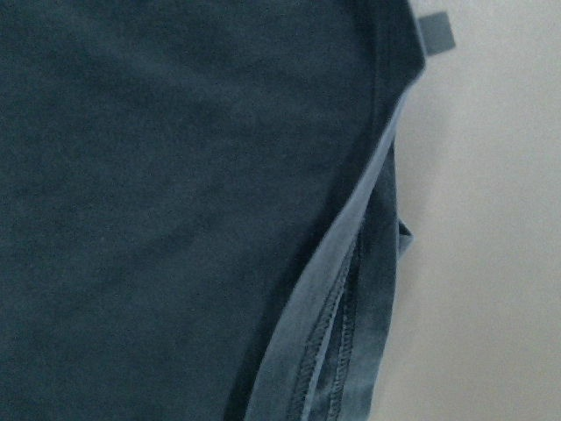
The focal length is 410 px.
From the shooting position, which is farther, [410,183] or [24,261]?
[410,183]

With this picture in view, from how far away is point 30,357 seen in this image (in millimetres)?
162

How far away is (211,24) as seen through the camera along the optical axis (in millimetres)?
160

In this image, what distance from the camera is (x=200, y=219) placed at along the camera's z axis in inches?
6.52

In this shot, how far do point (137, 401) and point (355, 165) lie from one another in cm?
13.5

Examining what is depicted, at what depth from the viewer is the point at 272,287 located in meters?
0.171

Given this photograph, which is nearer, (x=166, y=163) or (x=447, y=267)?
(x=166, y=163)

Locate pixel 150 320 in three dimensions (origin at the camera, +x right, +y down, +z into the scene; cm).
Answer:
(-5.4, 4.6, 16.6)

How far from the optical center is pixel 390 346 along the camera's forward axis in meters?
0.187

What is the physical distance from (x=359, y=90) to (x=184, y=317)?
0.390ft

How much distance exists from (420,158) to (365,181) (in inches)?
1.19

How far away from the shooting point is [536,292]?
0.634 feet

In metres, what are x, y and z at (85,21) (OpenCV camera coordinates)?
(-0.075, -0.072, 0.155)

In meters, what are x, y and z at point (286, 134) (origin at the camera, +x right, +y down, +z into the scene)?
(0.002, -0.031, 0.167)

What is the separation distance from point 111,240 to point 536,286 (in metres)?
0.193

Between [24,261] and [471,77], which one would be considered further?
[471,77]

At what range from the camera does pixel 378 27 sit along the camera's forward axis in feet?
0.547

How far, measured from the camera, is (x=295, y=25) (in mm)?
164

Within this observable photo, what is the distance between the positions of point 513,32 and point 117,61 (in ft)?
0.560

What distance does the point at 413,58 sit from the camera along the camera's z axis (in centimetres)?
16.7

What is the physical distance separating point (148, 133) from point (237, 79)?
42 millimetres
